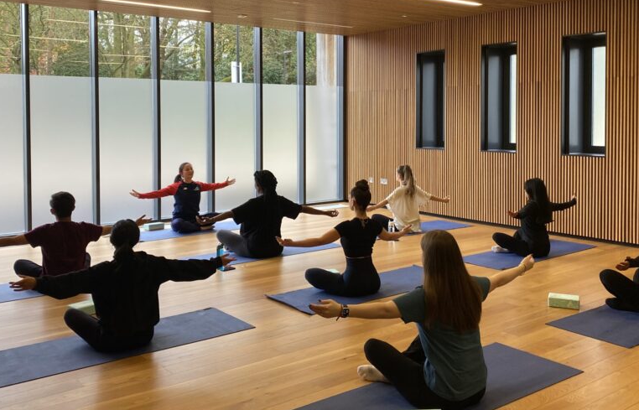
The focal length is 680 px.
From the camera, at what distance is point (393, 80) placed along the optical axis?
1069cm

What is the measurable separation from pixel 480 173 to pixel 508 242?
8.04 ft

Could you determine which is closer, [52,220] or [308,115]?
[52,220]

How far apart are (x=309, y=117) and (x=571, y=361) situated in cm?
776

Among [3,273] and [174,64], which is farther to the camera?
[174,64]

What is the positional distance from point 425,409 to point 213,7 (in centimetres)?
643

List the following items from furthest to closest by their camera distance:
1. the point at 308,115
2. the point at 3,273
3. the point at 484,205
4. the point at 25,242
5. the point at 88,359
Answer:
the point at 308,115 > the point at 484,205 > the point at 3,273 > the point at 25,242 > the point at 88,359

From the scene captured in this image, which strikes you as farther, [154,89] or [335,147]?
[335,147]

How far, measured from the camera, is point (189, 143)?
389 inches

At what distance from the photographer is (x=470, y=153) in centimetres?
957

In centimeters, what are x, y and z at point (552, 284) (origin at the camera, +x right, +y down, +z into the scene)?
(203, 70, 593)

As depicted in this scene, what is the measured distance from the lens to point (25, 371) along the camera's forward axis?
3.91 meters

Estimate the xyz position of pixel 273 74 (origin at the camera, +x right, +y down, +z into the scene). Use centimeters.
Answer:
(-72, -208, 1067)

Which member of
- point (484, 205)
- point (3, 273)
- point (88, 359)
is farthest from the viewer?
point (484, 205)

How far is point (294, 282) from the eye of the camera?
609cm

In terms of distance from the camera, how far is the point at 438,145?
10425mm

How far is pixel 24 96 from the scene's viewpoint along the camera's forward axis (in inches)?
332

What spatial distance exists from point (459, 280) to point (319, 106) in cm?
860

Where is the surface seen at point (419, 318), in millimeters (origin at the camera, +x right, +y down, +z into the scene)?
(448, 505, 3034)

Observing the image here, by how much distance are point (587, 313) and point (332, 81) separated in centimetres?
732

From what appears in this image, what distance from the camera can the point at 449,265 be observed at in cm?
296

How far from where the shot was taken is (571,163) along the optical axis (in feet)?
27.2

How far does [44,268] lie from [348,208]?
618 cm
